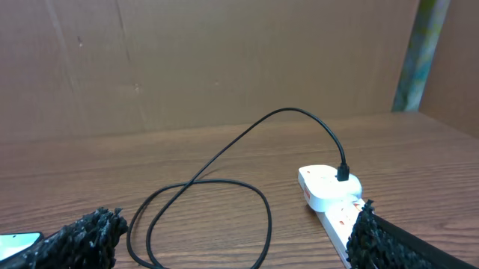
Prompt: Robot, how far up or down in your own frame do you need to shift to line up with the phone at pixel (16, 242)? Answer in a sentence.
Response: The up/down offset of the phone at pixel (16, 242) from the tool axis, in the tool frame, is 18.7 cm down.

Prompt: Tell me how far into the scene the phone at pixel (16, 242) sits, measured from the camera. Answer in a sentence.
Response: The camera is separated from the phone at pixel (16, 242) by 31.2 cm.

Prompt: What lateral offset do the fingertips have to make up to be aligned with the phone at pixel (16, 242)? Answer in a sentence.
Response: The left-right offset of the phone at pixel (16, 242) with respect to the end effector is 28.7 cm left.

